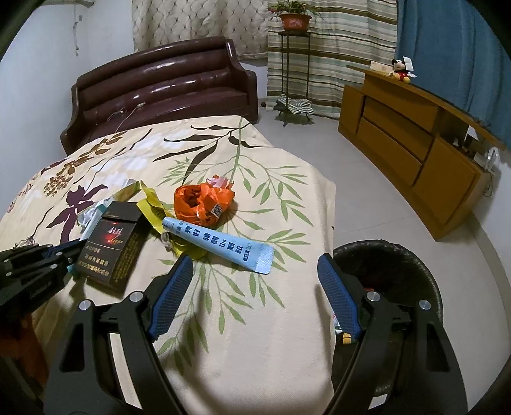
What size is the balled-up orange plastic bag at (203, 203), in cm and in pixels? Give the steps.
Actual size: about 5.6 cm
Edge pixels: (175, 213), (234, 193)
Apparent size = sqrt((234 - 175)^2 + (213 - 193)^2) = 62 px
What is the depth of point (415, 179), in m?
0.898
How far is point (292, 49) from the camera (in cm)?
148.8
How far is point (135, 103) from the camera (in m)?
1.498
